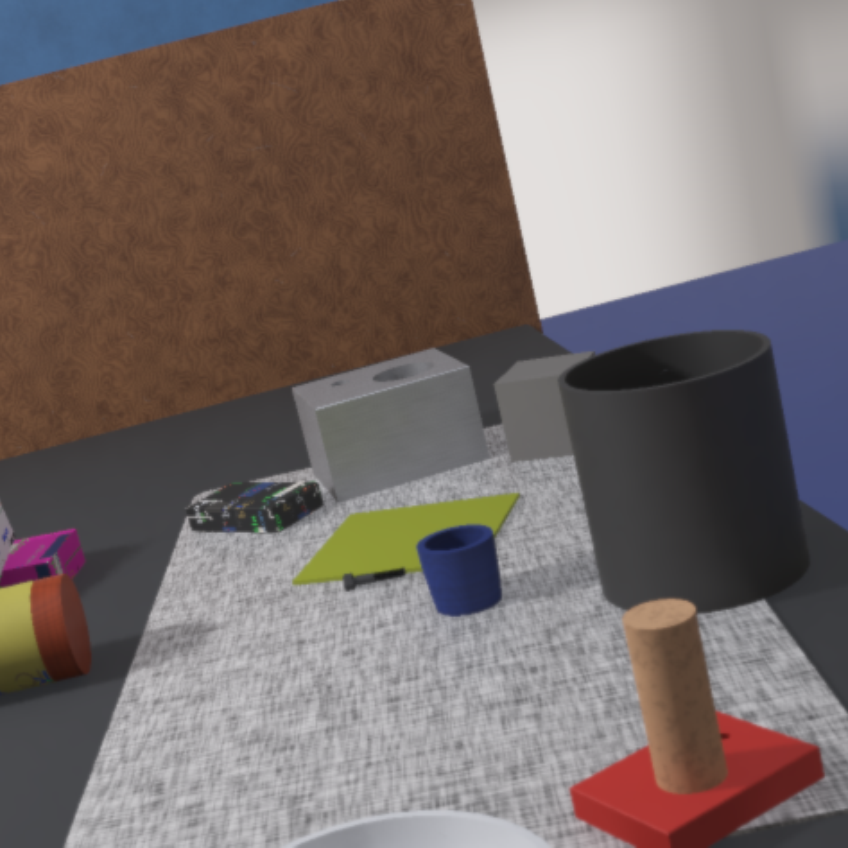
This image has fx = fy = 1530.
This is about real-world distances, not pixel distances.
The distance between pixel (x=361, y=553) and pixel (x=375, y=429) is 12.4 centimetres.
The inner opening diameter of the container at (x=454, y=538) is 2.8 centimetres.
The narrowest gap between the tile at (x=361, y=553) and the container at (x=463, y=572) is 3.2 centimetres.
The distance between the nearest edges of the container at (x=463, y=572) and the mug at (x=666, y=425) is 4.4 centimetres.
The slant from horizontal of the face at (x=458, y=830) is 64°.
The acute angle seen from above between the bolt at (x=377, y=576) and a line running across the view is 3°.
